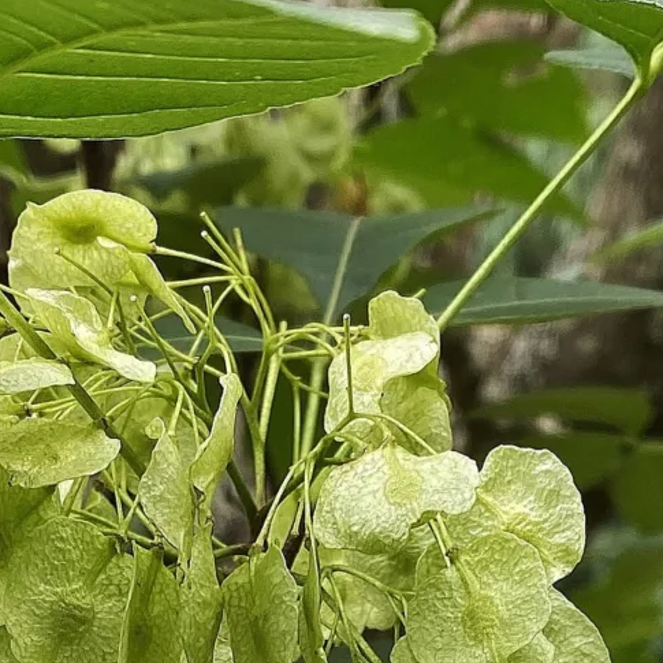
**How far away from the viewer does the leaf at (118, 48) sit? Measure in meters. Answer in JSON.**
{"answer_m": 0.260}

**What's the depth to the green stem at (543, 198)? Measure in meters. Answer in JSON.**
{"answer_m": 0.342}

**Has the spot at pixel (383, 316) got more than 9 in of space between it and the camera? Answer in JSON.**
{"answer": true}

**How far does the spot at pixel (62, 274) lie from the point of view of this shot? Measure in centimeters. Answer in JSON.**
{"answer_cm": 30.3}

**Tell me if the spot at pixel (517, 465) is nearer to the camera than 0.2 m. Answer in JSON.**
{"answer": false}

